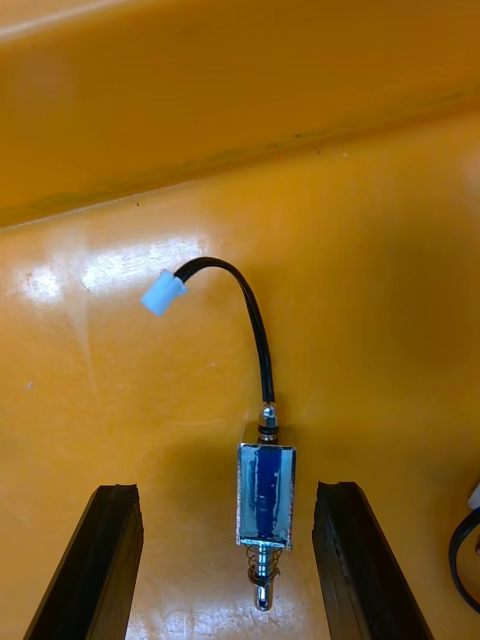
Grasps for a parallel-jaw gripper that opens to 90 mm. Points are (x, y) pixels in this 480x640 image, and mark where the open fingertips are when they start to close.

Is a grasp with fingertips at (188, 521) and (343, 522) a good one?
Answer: Yes

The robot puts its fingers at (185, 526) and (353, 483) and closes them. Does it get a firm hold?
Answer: Yes

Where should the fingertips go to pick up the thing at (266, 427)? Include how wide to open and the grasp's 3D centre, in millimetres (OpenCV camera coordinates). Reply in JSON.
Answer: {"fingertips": [[201, 496], [328, 505]], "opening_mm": 38, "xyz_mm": [10, 57, 118]}

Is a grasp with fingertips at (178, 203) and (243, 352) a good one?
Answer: Yes

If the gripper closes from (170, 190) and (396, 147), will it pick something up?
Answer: No

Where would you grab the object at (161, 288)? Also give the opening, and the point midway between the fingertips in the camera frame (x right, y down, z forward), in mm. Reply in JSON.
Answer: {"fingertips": [[204, 356], [243, 224]], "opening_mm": 37, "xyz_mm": [-2, -5, 108]}

